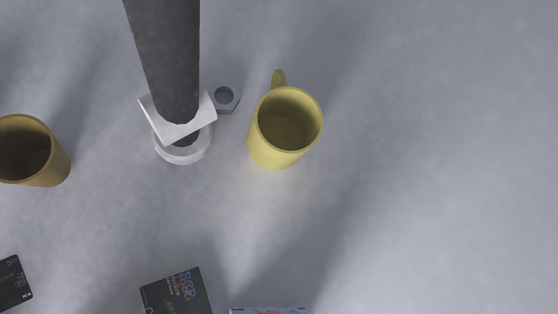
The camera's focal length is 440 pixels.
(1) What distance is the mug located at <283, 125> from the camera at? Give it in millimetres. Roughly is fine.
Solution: Around 583 mm.
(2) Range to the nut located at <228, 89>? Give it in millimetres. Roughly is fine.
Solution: Around 571 mm.
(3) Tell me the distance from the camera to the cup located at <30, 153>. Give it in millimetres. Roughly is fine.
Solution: Around 517 mm.
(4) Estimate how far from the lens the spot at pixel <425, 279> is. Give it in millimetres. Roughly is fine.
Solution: Around 575 mm.
